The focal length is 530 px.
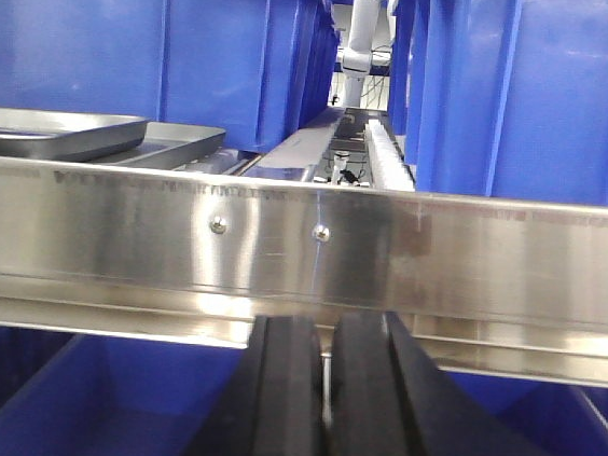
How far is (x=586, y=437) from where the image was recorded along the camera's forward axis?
2.625 ft

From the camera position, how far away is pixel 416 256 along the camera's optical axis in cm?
27.3

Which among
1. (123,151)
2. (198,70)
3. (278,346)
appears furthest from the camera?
(198,70)

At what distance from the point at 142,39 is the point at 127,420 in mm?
672

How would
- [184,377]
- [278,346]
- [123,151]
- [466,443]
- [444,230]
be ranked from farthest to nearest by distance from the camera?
[184,377] → [123,151] → [444,230] → [278,346] → [466,443]

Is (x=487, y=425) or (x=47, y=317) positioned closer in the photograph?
(x=487, y=425)

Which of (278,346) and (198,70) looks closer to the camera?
(278,346)

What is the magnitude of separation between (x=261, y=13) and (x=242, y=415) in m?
0.488

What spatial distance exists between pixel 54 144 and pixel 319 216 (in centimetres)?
17.1

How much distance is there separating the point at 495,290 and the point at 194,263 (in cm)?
15.8

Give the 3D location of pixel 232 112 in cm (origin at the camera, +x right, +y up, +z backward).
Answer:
(-7.3, 11.7, -53.8)

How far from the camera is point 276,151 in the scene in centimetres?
46.1

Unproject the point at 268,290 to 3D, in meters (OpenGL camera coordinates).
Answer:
(-0.019, -0.034, -0.289)

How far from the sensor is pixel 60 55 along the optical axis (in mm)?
530

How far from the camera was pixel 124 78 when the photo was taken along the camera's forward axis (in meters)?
0.538

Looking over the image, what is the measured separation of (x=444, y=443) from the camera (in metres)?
0.069

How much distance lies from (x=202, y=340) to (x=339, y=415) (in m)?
0.231

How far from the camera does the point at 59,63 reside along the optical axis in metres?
0.534

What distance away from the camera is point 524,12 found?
0.870ft

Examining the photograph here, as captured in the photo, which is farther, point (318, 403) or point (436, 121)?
point (436, 121)

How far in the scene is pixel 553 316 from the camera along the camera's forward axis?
0.274 m

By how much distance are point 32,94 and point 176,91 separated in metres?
0.147

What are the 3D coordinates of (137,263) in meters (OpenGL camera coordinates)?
(-0.089, -0.019, -0.290)
